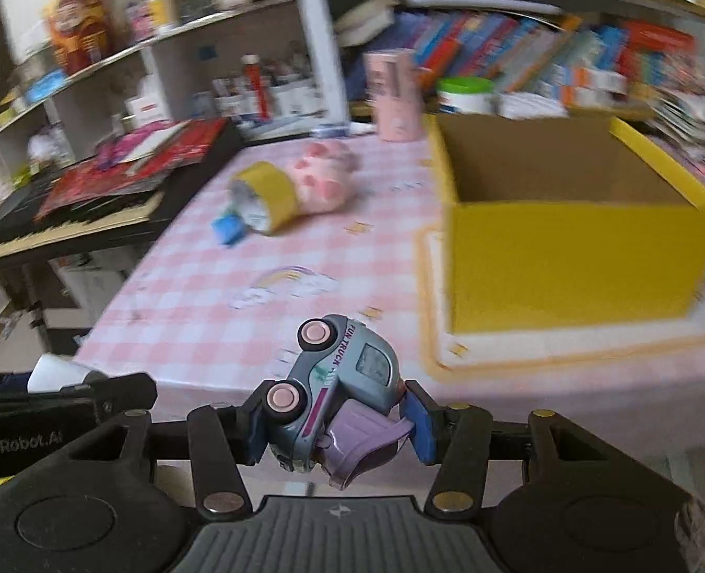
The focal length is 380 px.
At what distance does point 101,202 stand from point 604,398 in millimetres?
782

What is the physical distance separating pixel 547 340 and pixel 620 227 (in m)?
0.110

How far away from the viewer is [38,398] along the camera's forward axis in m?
0.098

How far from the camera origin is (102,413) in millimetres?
122

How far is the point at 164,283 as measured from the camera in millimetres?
435

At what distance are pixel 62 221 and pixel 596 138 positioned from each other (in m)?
0.954

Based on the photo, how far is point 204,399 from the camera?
12.28 inches

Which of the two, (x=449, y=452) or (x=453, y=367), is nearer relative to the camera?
(x=449, y=452)

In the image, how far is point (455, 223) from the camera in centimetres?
24.3

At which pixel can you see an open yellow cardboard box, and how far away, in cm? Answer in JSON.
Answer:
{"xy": [576, 258], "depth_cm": 25.0}

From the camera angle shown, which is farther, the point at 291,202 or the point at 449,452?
the point at 291,202

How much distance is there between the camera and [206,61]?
0.919m

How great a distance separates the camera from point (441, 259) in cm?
38.8

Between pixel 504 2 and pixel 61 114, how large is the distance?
3.834ft

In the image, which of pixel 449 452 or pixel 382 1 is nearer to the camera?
pixel 449 452

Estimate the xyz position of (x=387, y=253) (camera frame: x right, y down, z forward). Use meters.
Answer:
(0.036, -0.034, 0.408)

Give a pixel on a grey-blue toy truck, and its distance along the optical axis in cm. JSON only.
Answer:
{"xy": [341, 383], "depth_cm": 11.7}

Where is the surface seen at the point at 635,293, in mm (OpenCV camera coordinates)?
(235, 4, 262)

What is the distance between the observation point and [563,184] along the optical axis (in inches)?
16.67
